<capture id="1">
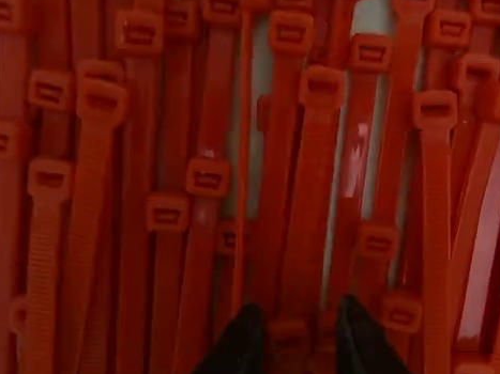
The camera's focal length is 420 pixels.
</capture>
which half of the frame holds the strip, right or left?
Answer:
left
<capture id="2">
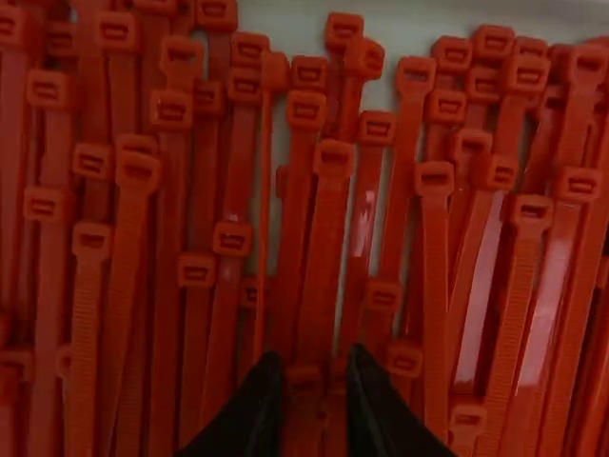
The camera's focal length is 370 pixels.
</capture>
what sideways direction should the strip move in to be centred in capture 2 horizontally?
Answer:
right
